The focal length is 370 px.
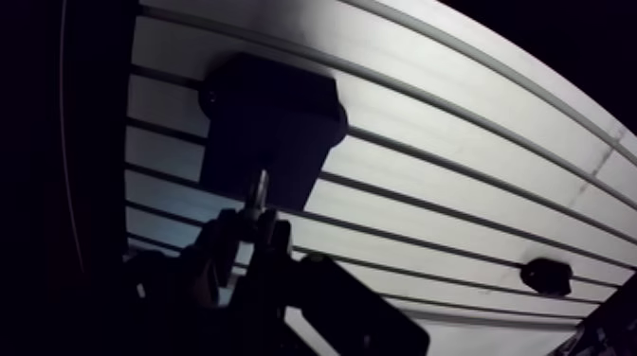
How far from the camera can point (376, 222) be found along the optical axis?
35.8 centimetres

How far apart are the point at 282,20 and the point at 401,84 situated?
105mm

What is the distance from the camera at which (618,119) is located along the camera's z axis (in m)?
0.277

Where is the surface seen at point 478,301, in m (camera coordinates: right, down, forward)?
(0.232, 0.161, 0.461)

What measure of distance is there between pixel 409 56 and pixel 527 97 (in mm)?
116

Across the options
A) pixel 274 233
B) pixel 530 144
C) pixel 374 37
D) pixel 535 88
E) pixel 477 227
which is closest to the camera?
pixel 274 233

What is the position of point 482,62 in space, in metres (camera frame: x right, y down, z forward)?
(0.135, -0.101, 0.258)

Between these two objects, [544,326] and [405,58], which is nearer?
[405,58]

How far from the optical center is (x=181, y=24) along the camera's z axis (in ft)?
0.770

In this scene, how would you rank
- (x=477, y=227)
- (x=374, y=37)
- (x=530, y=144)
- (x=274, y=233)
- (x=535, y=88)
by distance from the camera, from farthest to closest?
(x=477, y=227) > (x=530, y=144) > (x=535, y=88) > (x=374, y=37) > (x=274, y=233)

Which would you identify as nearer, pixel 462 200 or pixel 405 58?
pixel 405 58

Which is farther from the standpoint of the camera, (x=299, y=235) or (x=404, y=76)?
(x=299, y=235)

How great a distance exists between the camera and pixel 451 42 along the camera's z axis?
249 mm

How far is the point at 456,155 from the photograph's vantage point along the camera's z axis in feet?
1.004

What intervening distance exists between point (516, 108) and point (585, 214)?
0.206 metres

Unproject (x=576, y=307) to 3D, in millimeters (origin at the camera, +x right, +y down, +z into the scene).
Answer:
(475, 217, 506)

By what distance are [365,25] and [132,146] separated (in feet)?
0.736

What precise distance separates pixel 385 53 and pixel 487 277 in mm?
327

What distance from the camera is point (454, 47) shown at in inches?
9.90

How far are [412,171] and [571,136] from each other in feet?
0.561

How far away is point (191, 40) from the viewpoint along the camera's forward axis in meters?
0.242

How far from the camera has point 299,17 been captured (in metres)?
0.234

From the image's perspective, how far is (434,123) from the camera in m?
0.287
